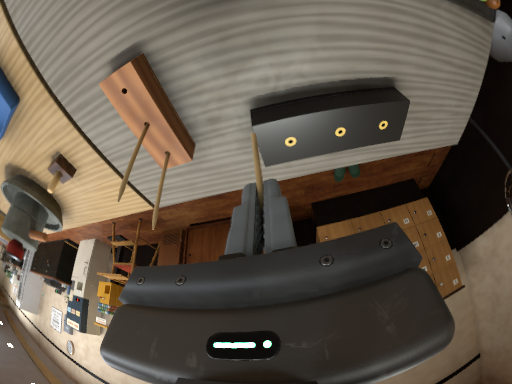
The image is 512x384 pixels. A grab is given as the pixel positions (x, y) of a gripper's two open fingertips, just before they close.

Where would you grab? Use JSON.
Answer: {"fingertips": [[117, 174], [135, 166]]}

